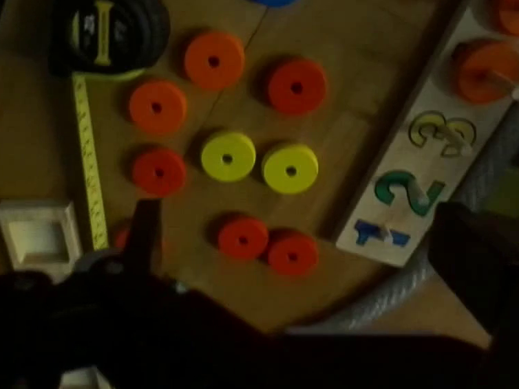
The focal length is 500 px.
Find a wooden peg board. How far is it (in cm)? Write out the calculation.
Position in the image: (417, 157)
Endpoints: (419, 82), (497, 125)
Size in pixels = √((497 − 419)² + (125 − 82)²) = 89 px
Physical size ≈ 5.7 cm
Distance from the camera = focal length × physical size ÷ size in pixels = 500 × 5.7 ÷ 89 = 32.0 cm
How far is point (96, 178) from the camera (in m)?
0.354
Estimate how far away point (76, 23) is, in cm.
27.7
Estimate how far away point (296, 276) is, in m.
0.392
